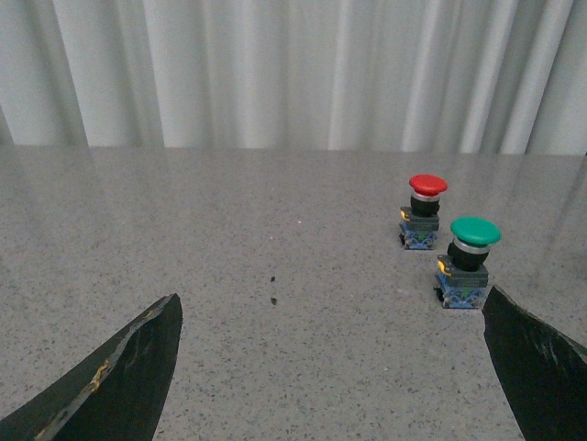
[request] the depth at the red-capped button at (424, 209)?
(A) 37.6 centimetres (B) 53.6 centimetres
[reply] A
[request] How far away from the viewer does the spot at (221, 384) sit?
(A) 5.7 centimetres (B) 11.9 centimetres (C) 25.1 centimetres
[reply] C
[request] Looking at this photo, would you say the spot at (83, 390) is nearer to the camera than the spot at (340, 75)?
(A) Yes (B) No
[reply] A
[request] The spot at (301, 201) — depth?
(A) 49.8 centimetres (B) 34.6 centimetres
[reply] A
[request] Can you tell how far the green-capped button at (470, 258) is from the camera?
(A) 15.8 centimetres (B) 29.4 centimetres
[reply] B
[request] How much distance separates the camera from the spot at (28, 172)?
(A) 89.6 centimetres (B) 39.6 centimetres (C) 59.6 centimetres
[reply] C
[request] If you stretched a string from the green-capped button at (470, 258) straight to the red-capped button at (424, 209), how long would it be?
(A) 9.3 centimetres (B) 15.1 centimetres
[reply] A
